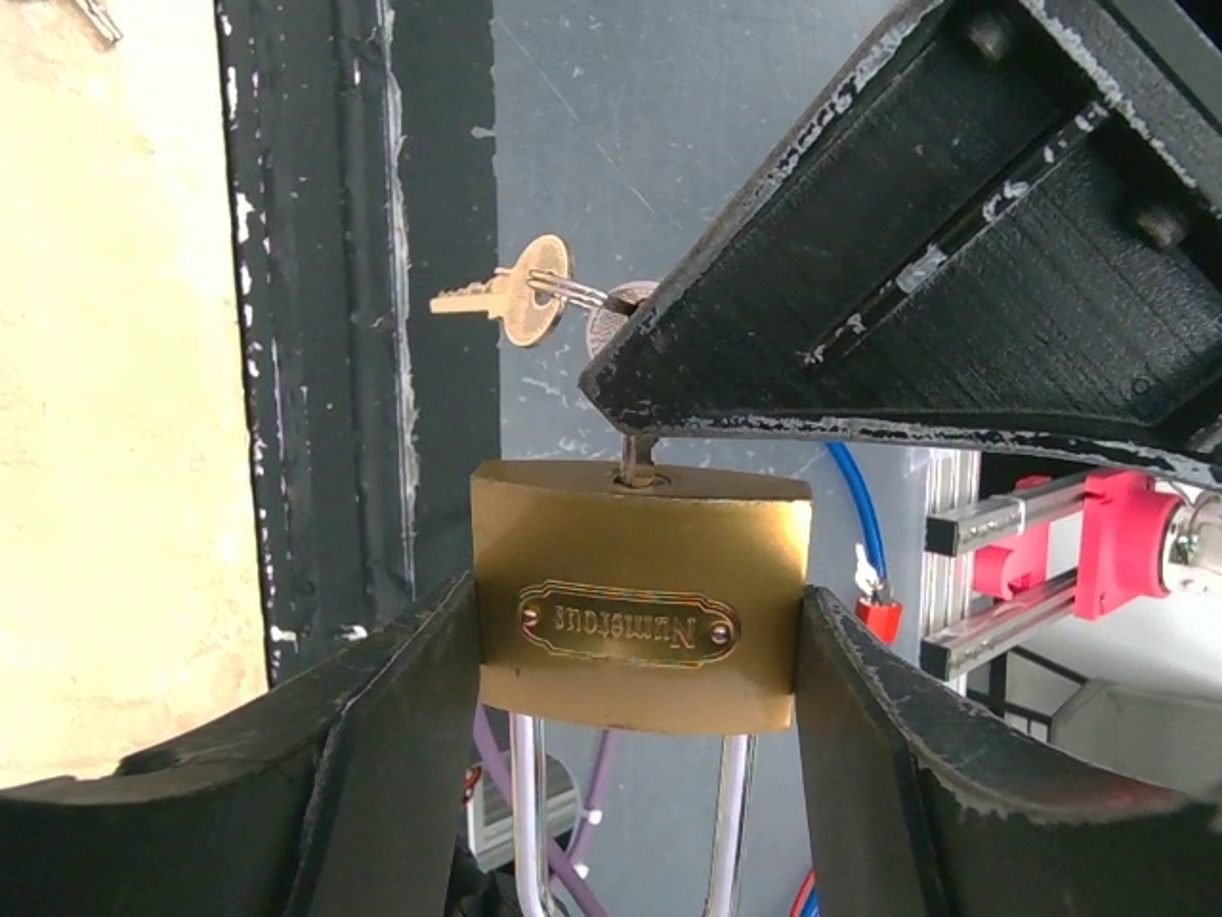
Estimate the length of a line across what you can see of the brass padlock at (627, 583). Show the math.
Real span ≈ 5.5 cm
Edge pixels: (473, 569), (802, 599)
Apparent span = √((802 − 473)² + (599 − 569)²) = 330 px
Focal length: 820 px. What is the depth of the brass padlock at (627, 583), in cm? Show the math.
Depth = focal length × real span ÷ apparent span = 820 × 5.5 ÷ 330 = 13.7 cm
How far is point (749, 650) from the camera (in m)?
0.137
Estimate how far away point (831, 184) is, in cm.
10.6
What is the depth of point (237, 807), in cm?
6.1
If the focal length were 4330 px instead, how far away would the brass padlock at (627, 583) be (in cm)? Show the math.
Depth = focal length × real span ÷ apparent span = 4330 × 5.5 ÷ 330 = 72.2 cm
